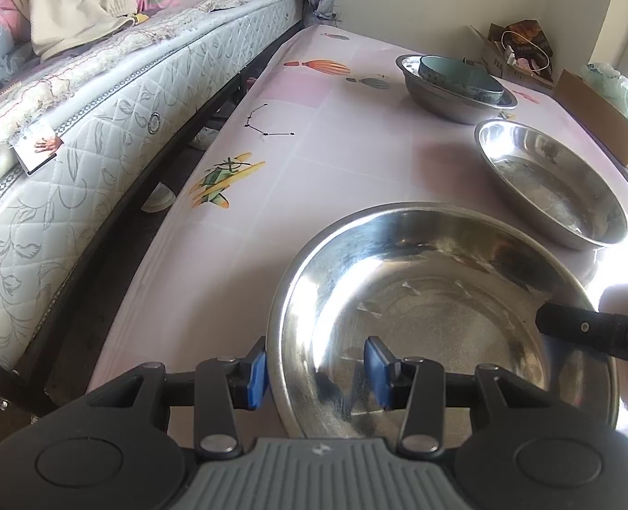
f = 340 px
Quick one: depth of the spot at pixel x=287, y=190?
Around 25.9cm.
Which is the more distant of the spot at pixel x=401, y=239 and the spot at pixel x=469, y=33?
The spot at pixel x=469, y=33.
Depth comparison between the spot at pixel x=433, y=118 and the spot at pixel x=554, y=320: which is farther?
The spot at pixel x=433, y=118.
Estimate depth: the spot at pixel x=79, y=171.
Around 40.8cm.
